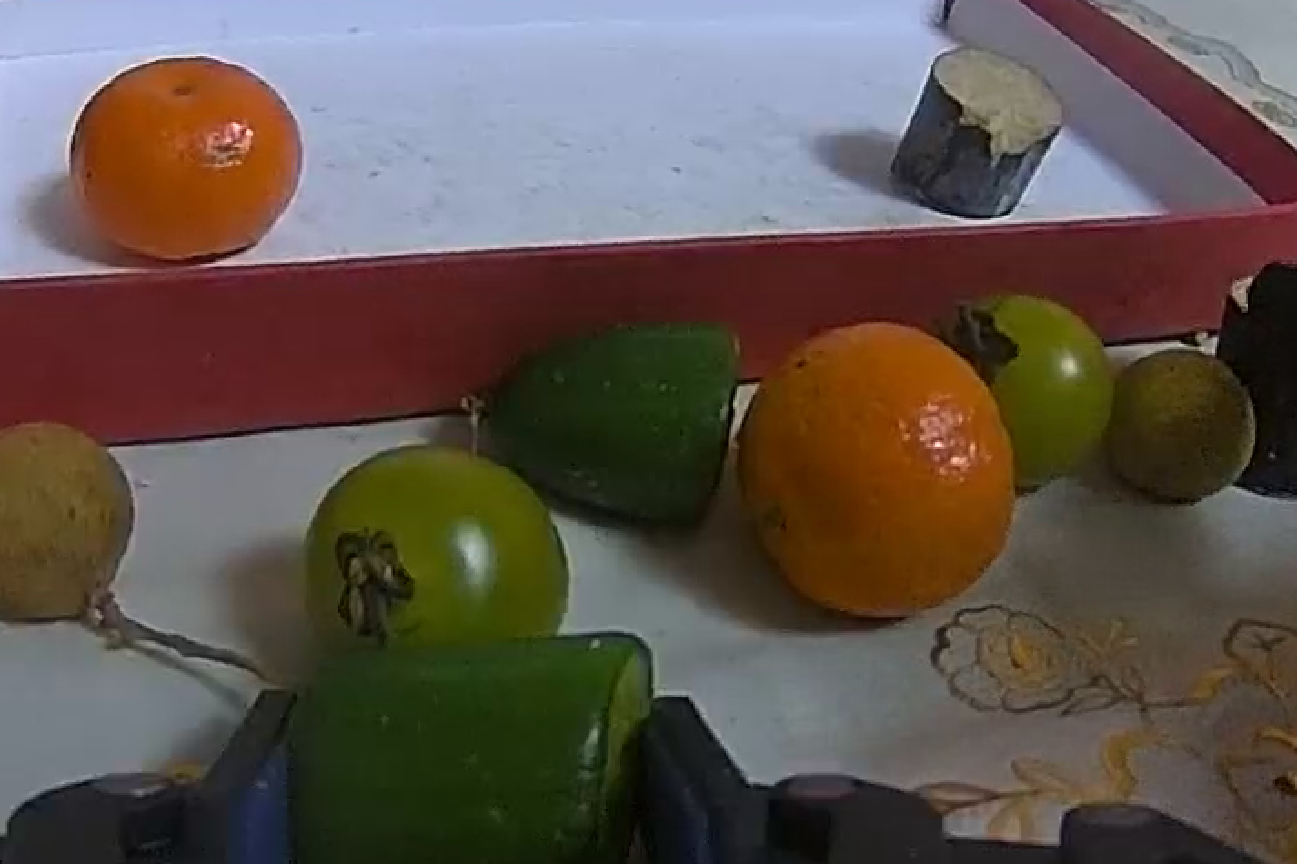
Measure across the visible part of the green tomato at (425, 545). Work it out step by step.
True size ≈ 3.3 cm
Edges: (304, 550), (559, 540)
Apparent size = √((559 − 304)² + (550 − 540)²) = 255 px
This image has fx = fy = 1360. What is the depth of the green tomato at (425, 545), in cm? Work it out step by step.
Depth = focal length × true size ÷ apparent size = 1360 × 3.3 ÷ 255 = 17.6 cm
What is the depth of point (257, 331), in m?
0.211
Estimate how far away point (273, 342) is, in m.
0.213
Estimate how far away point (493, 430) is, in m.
0.219
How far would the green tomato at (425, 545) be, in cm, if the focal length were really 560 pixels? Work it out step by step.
Depth = focal length × true size ÷ apparent size = 560 × 3.3 ÷ 255 = 7.2 cm
